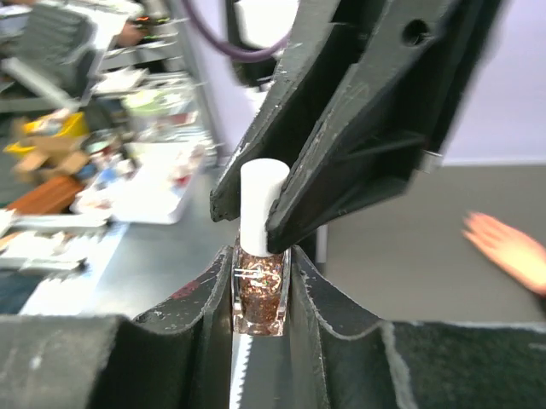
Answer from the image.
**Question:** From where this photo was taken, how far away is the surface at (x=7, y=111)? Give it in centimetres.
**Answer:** ~283.7 centimetres

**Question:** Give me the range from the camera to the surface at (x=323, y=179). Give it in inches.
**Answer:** ~4.4 inches

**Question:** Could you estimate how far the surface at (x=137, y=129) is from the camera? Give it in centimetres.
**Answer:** ~96.8 centimetres

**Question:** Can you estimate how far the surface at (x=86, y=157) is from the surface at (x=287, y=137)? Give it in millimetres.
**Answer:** ~2490 millimetres

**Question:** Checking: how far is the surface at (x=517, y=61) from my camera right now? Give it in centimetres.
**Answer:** ~66.2 centimetres

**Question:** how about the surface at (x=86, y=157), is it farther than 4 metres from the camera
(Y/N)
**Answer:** N

